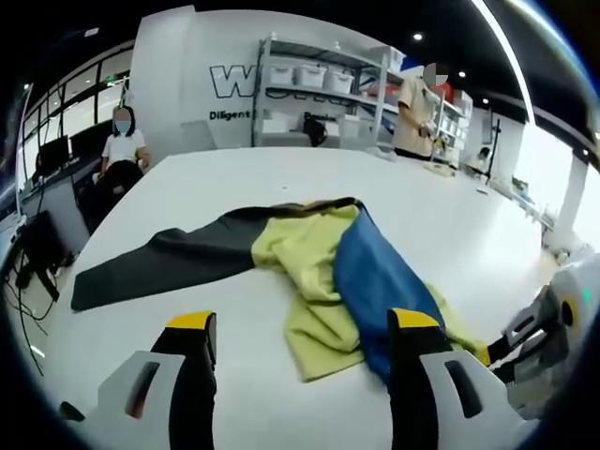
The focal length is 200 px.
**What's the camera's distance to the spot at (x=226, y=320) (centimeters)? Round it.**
18 centimeters

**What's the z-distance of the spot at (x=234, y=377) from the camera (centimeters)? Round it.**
13 centimeters

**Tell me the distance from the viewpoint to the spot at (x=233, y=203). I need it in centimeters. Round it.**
40 centimeters

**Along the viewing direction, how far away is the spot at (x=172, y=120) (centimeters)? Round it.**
174 centimeters

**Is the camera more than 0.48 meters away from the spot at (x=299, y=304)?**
no

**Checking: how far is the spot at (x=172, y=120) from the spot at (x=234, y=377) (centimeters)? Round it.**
261 centimeters

